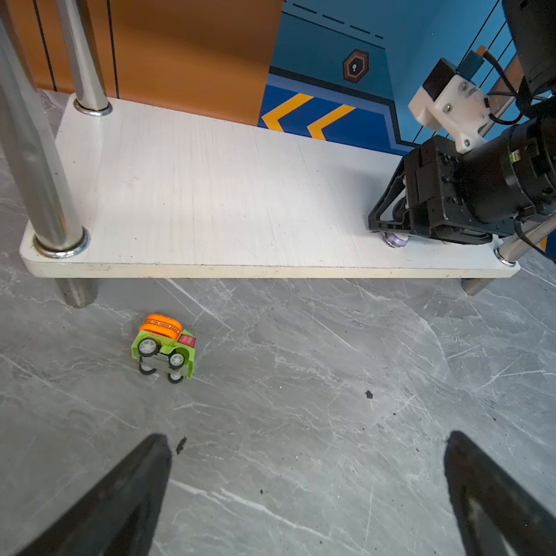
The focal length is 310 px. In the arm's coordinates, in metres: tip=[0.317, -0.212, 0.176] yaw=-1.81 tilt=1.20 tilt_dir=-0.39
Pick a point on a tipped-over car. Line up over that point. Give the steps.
Tipped-over car: at (164, 349)
Spot straight below the gripper: (218, 511)
Offset right in the image ≈ -0.060 m
Offset up in the image ≈ 0.088 m
Image right, in the arm's axes = (cos(yaw), sin(yaw)) = (cos(-1.81), sin(-1.81)) = (-0.237, -0.972)
Image up, in the arm's axes = (-sin(yaw), cos(yaw)) = (0.972, -0.237)
Move = offset right × image right + offset up × image up = -0.060 × (-0.237, -0.972) + 0.088 × (0.972, -0.237) = (0.100, 0.037) m
New position = tip + move = (0.317, -0.212) + (0.100, 0.037) = (0.417, -0.175) m
Length of the move = √(0.100² + 0.037²) = 0.107 m
Lined up already (within 0.02 m)? 0.107 ≥ 0.02, so no
